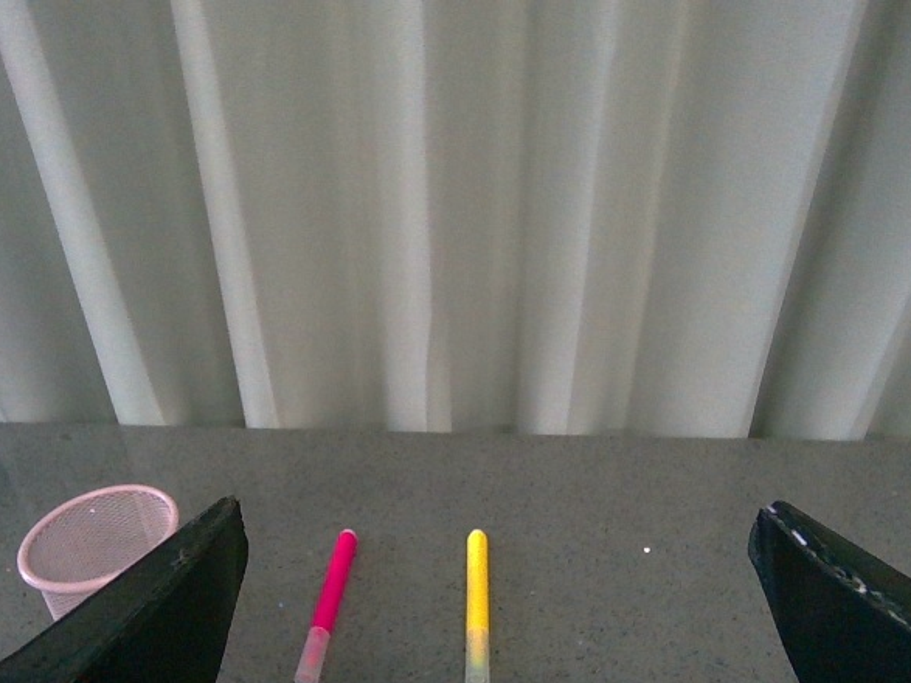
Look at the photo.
* **fingertip distance (the pink pen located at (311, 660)):** 35.9 cm.
